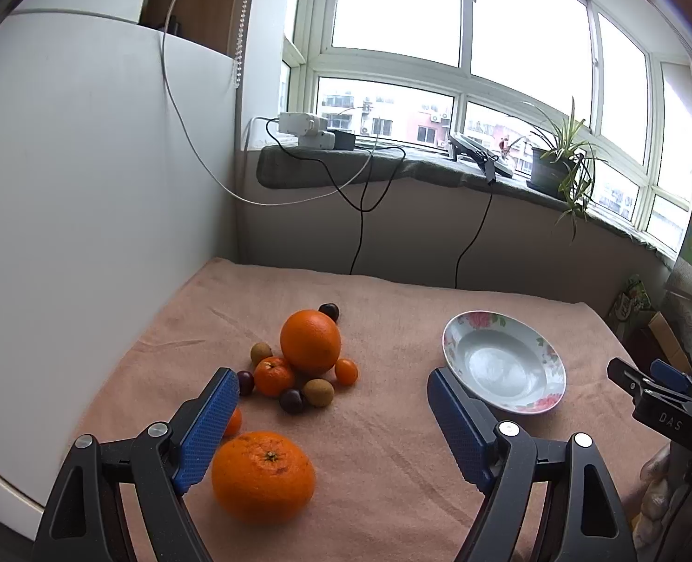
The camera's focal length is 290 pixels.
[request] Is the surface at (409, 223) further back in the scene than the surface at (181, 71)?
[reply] Yes
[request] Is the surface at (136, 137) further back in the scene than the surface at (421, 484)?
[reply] Yes
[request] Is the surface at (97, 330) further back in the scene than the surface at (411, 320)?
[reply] No
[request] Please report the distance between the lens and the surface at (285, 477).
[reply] 14.8 centimetres
